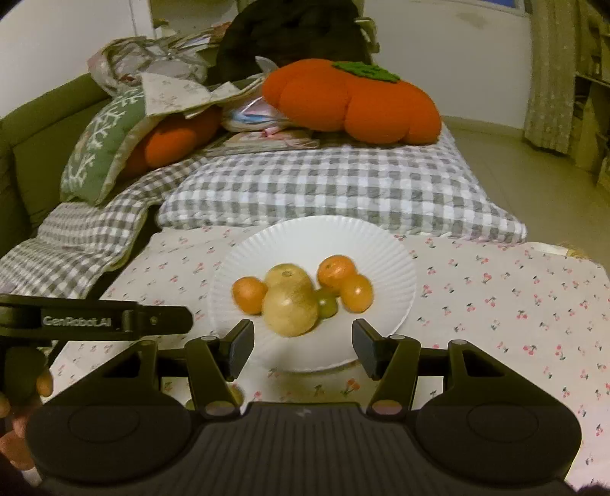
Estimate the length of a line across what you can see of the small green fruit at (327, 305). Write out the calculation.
True span ≈ 3.1 cm
Opposite edges: (325, 285), (329, 317)
Span in the image = √((329 - 325)² + (317 - 285)²) = 32 px
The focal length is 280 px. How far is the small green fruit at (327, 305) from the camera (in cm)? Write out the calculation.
Distance = focal length × true span / span in the image = 280 × 3.1 / 32 = 27.1 cm
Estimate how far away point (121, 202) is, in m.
0.442
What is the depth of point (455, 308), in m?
0.270
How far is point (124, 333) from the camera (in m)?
0.120
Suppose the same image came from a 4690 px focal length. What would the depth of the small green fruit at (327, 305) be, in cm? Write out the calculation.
Distance = focal length × true span / span in the image = 4690 × 3.1 / 32 = 454.3 cm
